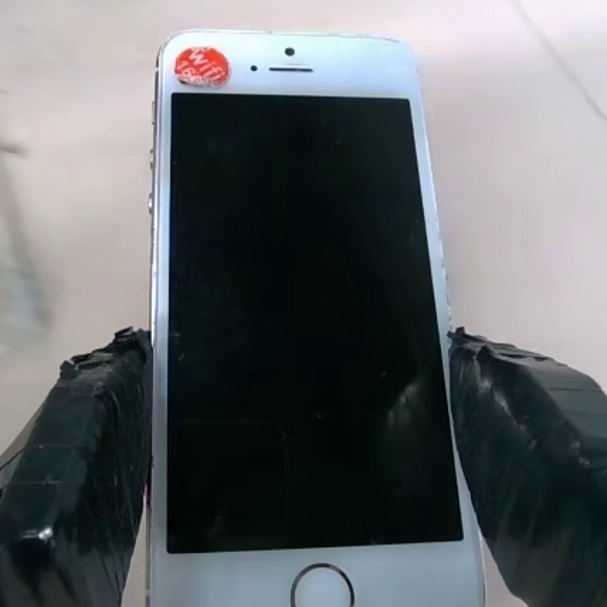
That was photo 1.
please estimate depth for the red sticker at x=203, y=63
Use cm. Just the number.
11.8
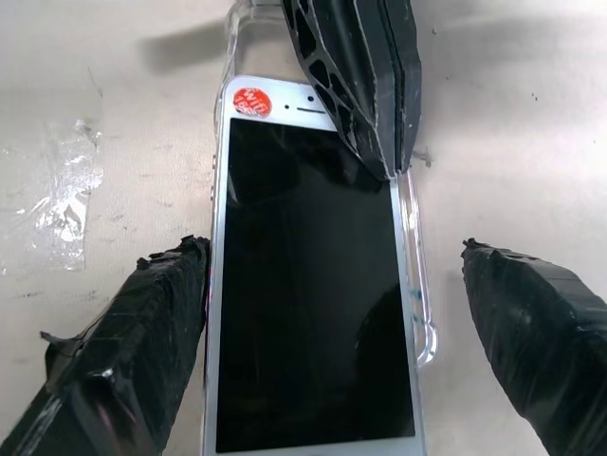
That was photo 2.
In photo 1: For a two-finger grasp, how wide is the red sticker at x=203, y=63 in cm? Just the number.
1.1
